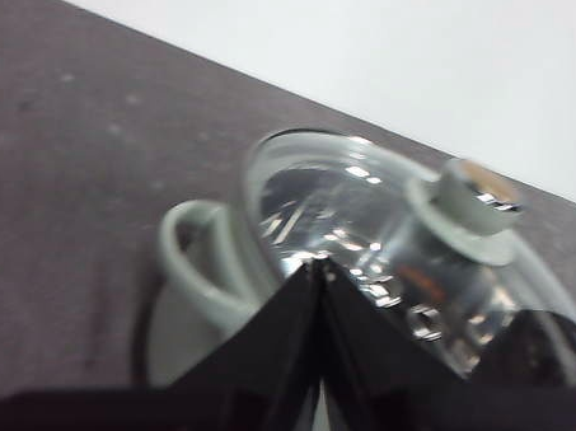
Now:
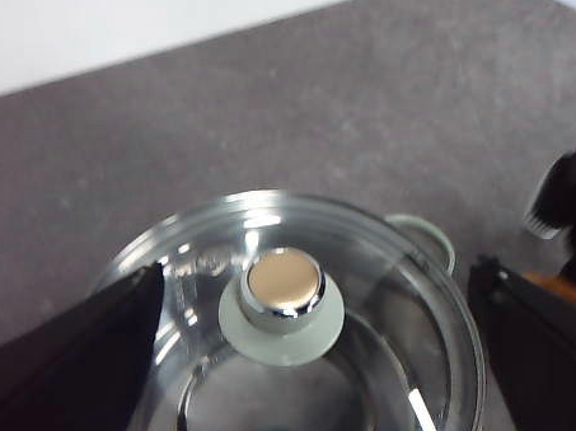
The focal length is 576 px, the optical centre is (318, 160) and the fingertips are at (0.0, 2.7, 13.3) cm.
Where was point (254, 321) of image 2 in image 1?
[445, 198]
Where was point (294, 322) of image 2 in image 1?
[486, 212]
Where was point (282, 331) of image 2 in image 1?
[467, 219]
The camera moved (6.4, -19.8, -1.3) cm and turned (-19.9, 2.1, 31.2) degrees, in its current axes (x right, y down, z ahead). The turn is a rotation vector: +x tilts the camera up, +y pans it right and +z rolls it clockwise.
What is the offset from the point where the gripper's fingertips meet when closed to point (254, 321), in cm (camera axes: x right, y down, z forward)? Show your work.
Same point in image 1: (445, 198)
Lens distortion: small
Corrected for the turn = (445, 198) rotated by (19.9, -2.1, -31.2) degrees = (376, -67)
Parallax in y = -67 - 321 = -388 px
Pixels from centre = -67 - 160 = -227 px
Depth = (focal length · move down - pixels from centre · move ahead) / parallax = (576 · (-19.8) - (-227) · (-1.3)) / (-388) = (-11404.8 - 295.1) / (-388) = -11699.9 / (-388) = 30.2 cm
Right of the camera = (x - centre x) · depth / focal length = (254 - 318) · 30.2 / 576 = -3.4 cm
Down from the camera = (y - centre y) · depth / focal length = (321 - 160) · 30.2 / 576 = 8.4 cm
From the fingertips = (right, down, depth) - fingertips = (-3.4, 8.4, 30.2) - (0.0, 2.7, 13.3) = (-3.4, 5.7, 16.9) cm
Is that point where the fingertips would close? no
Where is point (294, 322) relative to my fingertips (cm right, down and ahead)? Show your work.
Same point in image 1: (486, 212)
Lens distortion: small
Corrected for the turn = (486, 212) rotated by (19.9, -2.1, -31.2) degrees = (420, -76)
Parallax in y = -76 - 322 = -398 px
Pixels from centre = -76 - 160 = -236 px
Depth = (focal length · move down - pixels from centre · move ahead) / parallax = (576 · (-19.8) - (-236) · (-1.3)) / (-398) = (-11404.8 - 306.8) / (-398) = -11711.6 / (-398) = 29.4 cm
Right of the camera = (x - centre x) · depth / focal length = (294 - 318) · 29.4 / 576 = -1.2 cm
Down from the camera = (y - centre y) · depth / focal length = (322 - 160) · 29.4 / 576 = 8.3 cm
From the fingertips = (right, down, depth) - fingertips = (-1.2, 8.3, 29.4) - (0.0, 2.7, 13.3) = (-1.2, 5.6, 16.1) cm
Is that point where the fingertips would close? no
